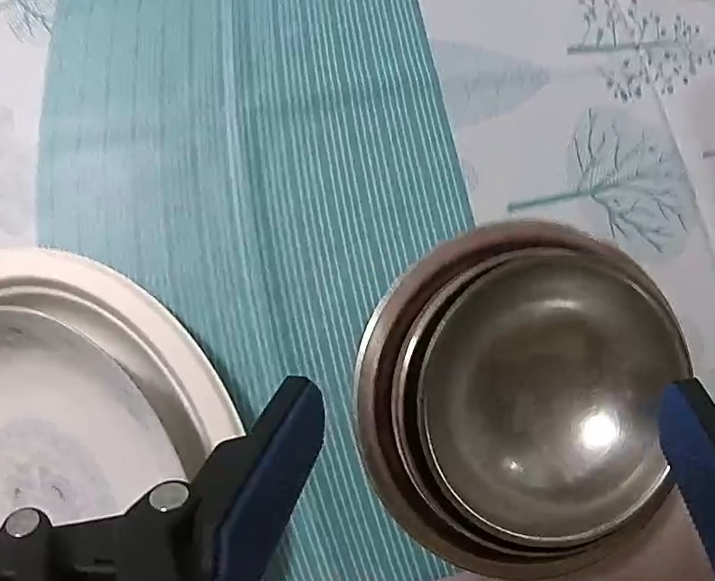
(1) Which is the closer of the two, the table near (670,12) or the metal bowls near (521,400)?
[A] the table
[B] the metal bowls
Solution: B
(2) Looking at this photo, what's the depth of the white plates near (48,445)?
[A] 50 millimeters
[B] 106 millimeters
[C] 225 millimeters
Solution: C
(3) depth of the spot at pixel (209,559)
[A] 123 millimeters
[B] 76 millimeters
Solution: B
(4) Which is the more faraway one, the spot at pixel (637,401) or the spot at pixel (91,300)?
[A] the spot at pixel (637,401)
[B] the spot at pixel (91,300)
Solution: B
